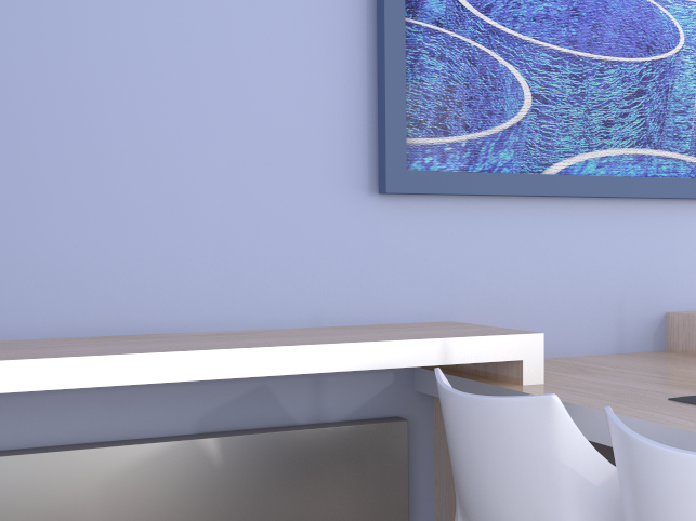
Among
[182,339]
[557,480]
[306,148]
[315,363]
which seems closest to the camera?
[557,480]

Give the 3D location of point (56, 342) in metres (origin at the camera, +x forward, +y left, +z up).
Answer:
(2.19, 0.66, -0.19)

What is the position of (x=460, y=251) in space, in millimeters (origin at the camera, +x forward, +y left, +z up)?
(2706, -318, 26)

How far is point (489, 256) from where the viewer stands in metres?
2.74

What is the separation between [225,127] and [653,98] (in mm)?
1302

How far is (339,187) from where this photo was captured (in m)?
2.57

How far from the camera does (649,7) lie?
2.87 m

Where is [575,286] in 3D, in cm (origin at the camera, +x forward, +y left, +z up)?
(285, -68, -8)

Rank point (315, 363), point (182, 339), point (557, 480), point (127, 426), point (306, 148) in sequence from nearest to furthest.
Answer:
point (557, 480), point (315, 363), point (182, 339), point (127, 426), point (306, 148)

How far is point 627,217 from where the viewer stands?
9.60 feet

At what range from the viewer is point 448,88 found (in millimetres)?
2613

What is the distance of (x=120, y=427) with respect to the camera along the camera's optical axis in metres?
2.35

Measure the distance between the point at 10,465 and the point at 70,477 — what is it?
0.45 ft

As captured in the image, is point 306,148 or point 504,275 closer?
point 306,148

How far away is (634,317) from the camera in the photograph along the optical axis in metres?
2.94

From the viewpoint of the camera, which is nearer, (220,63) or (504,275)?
(220,63)

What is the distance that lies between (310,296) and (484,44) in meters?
0.84

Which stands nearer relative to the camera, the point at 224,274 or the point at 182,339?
the point at 182,339

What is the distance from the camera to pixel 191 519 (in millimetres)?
2334

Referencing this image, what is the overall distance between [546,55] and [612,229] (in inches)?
22.5

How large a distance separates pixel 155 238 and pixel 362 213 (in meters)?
0.56

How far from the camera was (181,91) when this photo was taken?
2.41 meters

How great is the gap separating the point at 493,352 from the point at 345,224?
23.0 inches
